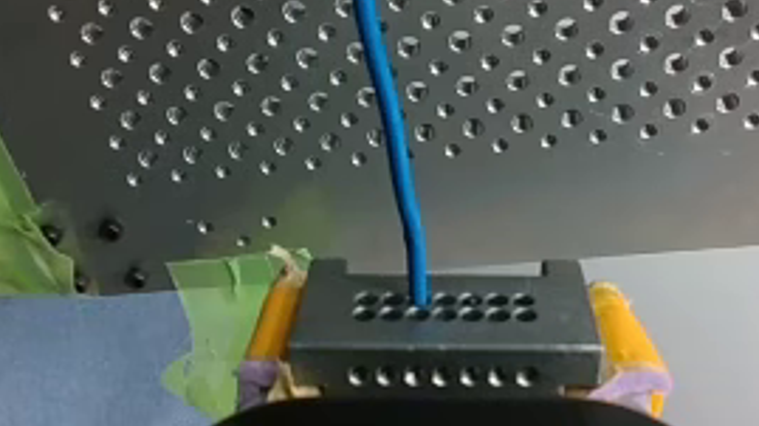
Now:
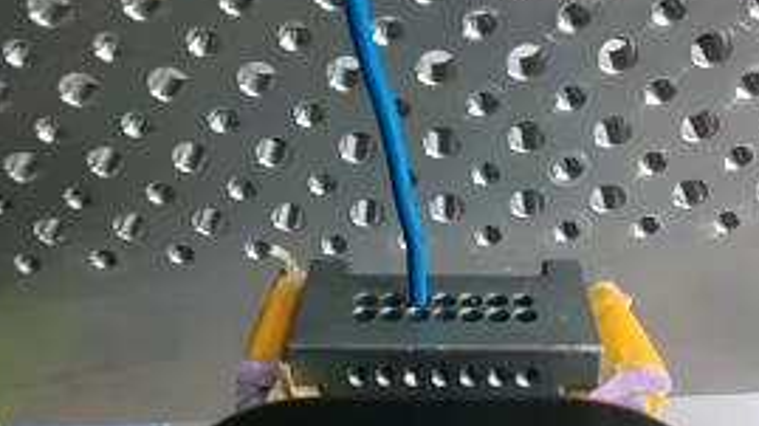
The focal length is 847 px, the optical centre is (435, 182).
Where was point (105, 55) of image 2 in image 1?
[426, 28]
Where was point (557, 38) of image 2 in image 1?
[695, 3]
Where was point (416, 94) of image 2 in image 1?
[608, 42]
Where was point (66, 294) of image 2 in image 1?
[379, 183]
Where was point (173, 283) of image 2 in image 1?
[446, 173]
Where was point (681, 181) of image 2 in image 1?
out of view
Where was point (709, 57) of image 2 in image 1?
out of view
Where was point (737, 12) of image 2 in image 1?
out of view
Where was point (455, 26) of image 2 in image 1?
out of view
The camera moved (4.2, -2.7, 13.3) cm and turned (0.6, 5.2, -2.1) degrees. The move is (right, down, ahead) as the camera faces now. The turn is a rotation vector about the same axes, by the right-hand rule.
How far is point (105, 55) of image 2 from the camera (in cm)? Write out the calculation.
In image 1: (426, 28)
Lens distortion: small
Without the rotation = (426, 28) rotated by (-0.6, -5.2, 2.1) degrees = (354, 35)
Parallax in x = 354 - 105 = 249 px
Pixels from centre = 354 - 435 = -81 px
Depth = (focal length * move right - pixels from centre * move ahead) / parallax = (847 * 4.2 - (-81) * 13.3) / 249 = (3557.4 - (-1077.3)) / 249 = 4634.7 / 249 = 18.6 cm
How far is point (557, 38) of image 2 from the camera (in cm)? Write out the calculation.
In image 1: (695, 3)
Lens distortion: small
Without the rotation = (695, 3) rotated by (-0.6, -5.2, 2.1) degrees = (619, 24)
Parallax in x = 619 - 557 = 62 px
Pixels from centre = 619 - 435 = 184 px
Depth = (focal length * move right - pixels from centre * move ahead) / parallax = (847 * 4.2 - 184 * 13.3) / 62 = (3557.4 - 2447.2) / 62 = 1110.2 / 62 = 17.9 cm
